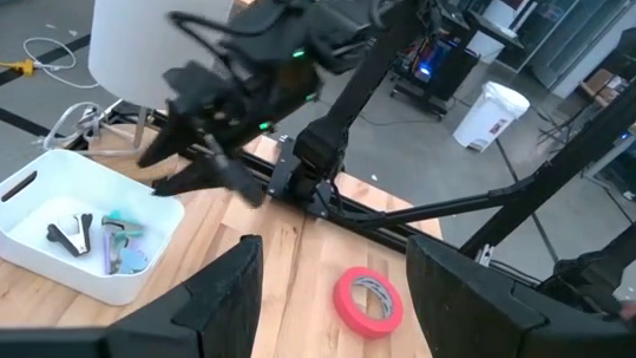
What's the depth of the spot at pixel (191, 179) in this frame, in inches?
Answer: ~15.1 inches
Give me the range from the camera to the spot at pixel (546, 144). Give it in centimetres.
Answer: ~513.1 centimetres
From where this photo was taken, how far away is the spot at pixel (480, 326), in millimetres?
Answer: ~71 millimetres
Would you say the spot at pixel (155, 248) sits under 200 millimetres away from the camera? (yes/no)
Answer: no
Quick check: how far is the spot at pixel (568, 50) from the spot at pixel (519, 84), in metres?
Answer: ~0.703 metres
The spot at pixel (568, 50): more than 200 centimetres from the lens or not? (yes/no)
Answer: yes
